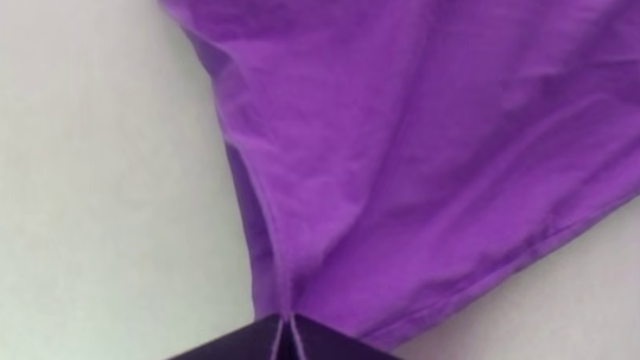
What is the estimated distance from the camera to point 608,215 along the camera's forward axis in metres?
0.233

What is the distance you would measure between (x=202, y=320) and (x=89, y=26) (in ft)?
0.503

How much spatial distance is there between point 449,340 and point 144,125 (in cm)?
19.3

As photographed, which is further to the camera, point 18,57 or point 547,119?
point 547,119

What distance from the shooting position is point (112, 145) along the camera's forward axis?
0.170 metres

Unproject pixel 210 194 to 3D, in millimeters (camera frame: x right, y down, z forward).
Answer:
(-49, 6, 180)

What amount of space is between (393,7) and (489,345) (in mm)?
192

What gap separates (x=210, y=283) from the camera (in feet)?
0.591

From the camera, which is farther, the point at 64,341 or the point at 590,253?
the point at 590,253

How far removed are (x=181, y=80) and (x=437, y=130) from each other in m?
0.120

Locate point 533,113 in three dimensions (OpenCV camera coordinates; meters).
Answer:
(0.116, -0.038, 0.199)

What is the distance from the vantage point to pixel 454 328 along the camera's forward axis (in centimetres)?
20.7

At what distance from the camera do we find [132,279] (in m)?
0.173

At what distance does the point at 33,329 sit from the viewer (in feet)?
0.528

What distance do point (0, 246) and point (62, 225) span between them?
40mm

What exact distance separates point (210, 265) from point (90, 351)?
0.259 feet

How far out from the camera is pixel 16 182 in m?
0.159

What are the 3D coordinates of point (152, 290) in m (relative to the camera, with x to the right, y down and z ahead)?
(-0.078, 0.051, 0.175)

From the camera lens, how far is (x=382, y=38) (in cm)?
18.1

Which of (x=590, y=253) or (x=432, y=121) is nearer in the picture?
(x=432, y=121)

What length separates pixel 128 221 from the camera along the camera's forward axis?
0.564 ft
